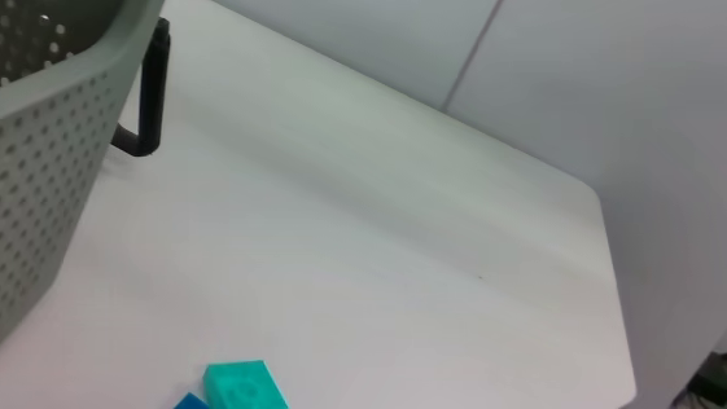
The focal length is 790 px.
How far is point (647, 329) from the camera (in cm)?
91.7
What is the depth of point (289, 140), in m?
0.678
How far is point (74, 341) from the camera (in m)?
0.375
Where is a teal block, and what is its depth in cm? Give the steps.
Location: (236, 386)
Opposite edges: (205, 385), (275, 385)
Size in pixels = 275 - 205 = 70 px
Actual size ≈ 3.4 cm
Depth = focal length × actual size / size in pixels = 790 × 3.4 / 70 = 38.4 cm
